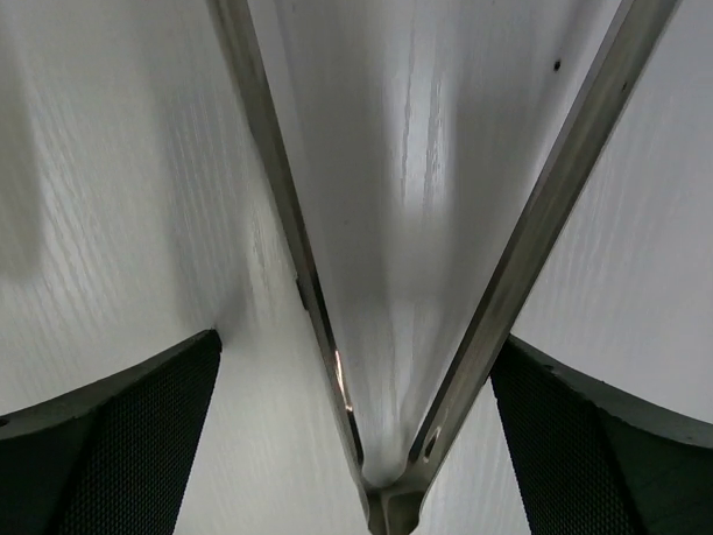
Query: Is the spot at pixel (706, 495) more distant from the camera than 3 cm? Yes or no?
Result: yes
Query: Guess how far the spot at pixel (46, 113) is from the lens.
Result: 11.6 cm
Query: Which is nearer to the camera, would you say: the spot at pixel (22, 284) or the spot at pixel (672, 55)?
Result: the spot at pixel (672, 55)
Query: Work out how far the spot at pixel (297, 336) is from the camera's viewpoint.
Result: 15.0 cm
